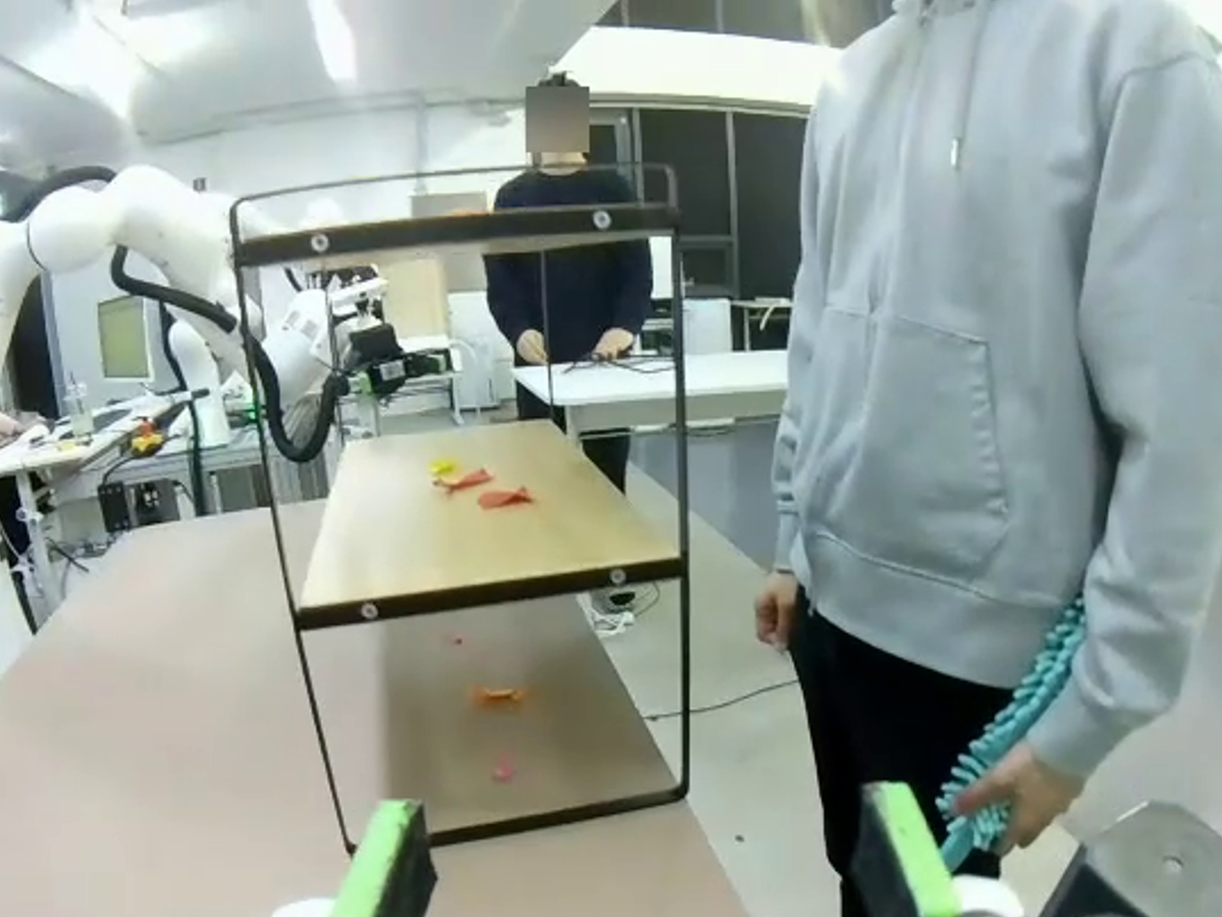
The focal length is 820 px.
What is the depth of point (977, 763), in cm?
60.2
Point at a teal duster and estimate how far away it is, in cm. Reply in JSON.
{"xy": [1018, 729], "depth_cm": 57.2}
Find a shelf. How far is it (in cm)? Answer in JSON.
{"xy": [469, 544], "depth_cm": 47.4}
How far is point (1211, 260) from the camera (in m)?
0.388
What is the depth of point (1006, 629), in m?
0.578
